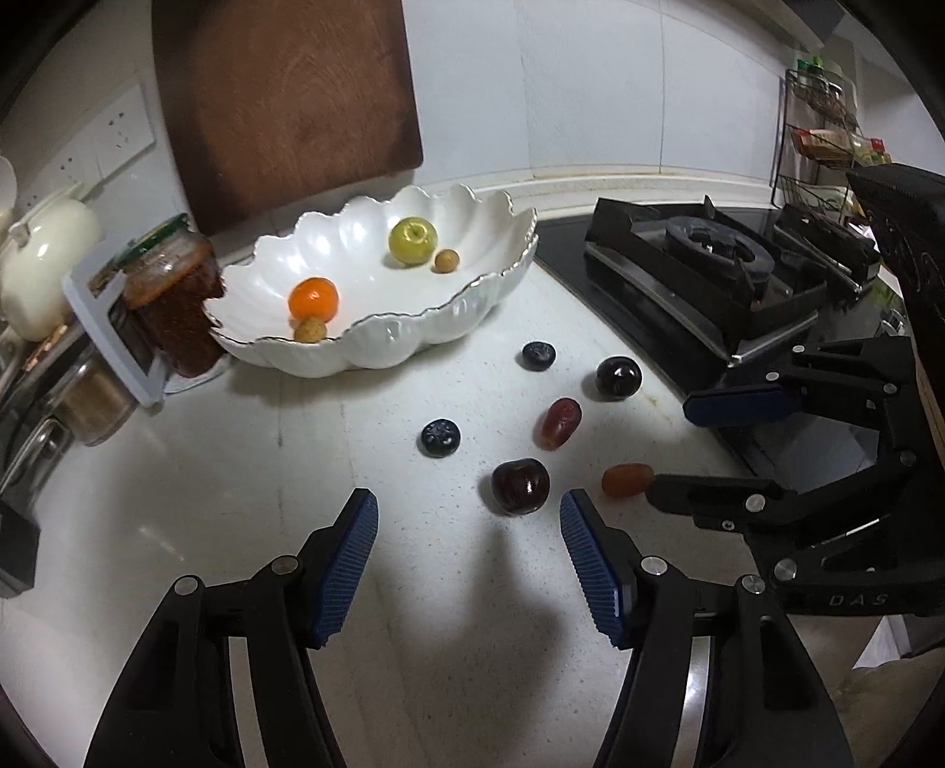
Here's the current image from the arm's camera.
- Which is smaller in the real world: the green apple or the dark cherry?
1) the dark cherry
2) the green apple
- 1) the dark cherry
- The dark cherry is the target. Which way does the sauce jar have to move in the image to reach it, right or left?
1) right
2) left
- 1) right
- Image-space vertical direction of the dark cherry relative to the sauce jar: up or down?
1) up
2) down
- 2) down
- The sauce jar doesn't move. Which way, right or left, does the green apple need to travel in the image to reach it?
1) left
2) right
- 1) left
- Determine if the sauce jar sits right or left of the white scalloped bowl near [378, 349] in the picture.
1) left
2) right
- 1) left
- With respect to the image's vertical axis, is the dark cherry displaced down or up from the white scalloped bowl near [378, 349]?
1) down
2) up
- 1) down
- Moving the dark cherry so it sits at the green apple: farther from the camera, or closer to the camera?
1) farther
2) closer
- 1) farther
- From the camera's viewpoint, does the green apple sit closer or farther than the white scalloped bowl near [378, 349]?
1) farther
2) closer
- 1) farther
